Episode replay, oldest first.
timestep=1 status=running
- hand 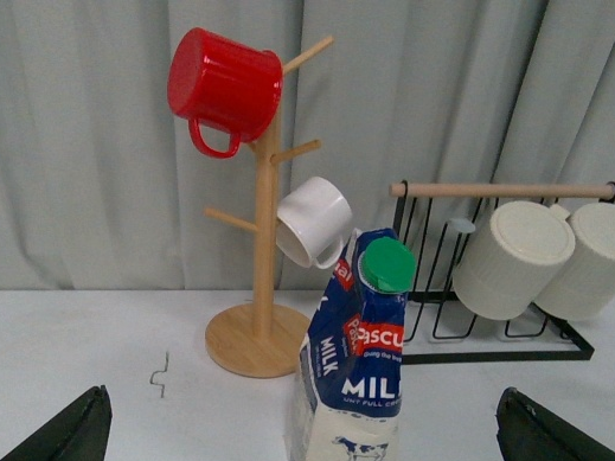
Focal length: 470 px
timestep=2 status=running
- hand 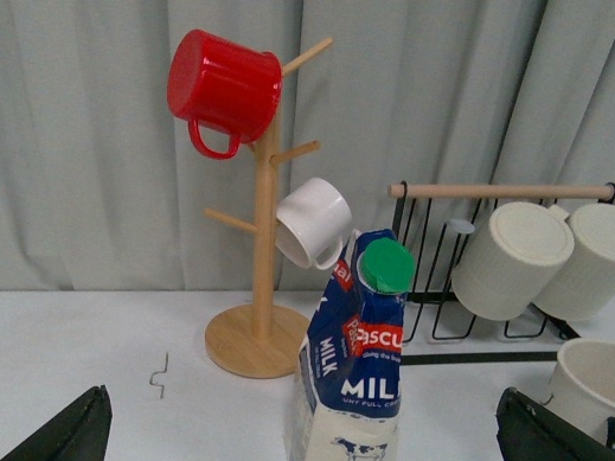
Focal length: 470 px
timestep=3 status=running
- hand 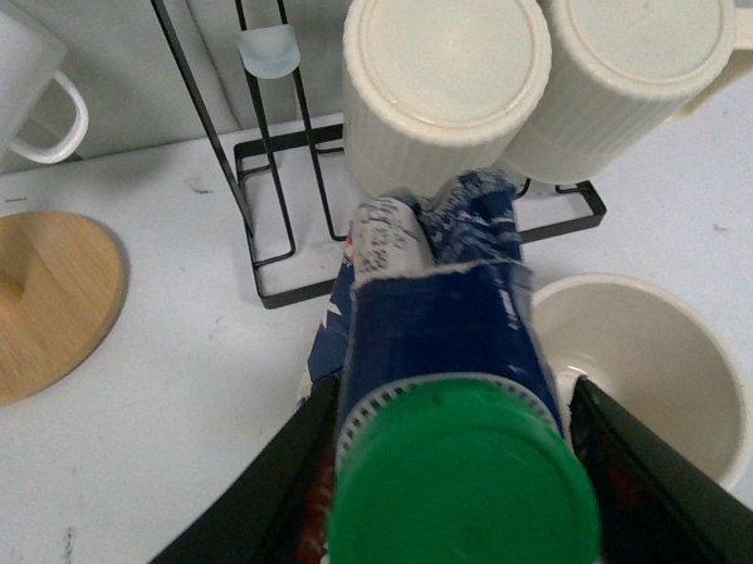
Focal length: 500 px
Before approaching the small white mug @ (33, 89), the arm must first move one hundred sixty-six millimetres to the left and thirty-two millimetres up.
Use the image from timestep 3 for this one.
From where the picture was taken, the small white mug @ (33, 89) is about two hundred eleven millimetres away.
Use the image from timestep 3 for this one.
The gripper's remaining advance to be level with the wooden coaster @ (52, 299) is one hundred sixty-two millimetres.
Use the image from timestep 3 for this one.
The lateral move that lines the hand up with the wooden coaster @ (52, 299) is two hundred nine millimetres to the left.
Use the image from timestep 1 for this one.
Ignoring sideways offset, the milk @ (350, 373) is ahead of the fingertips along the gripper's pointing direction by one hundred forty-seven millimetres.
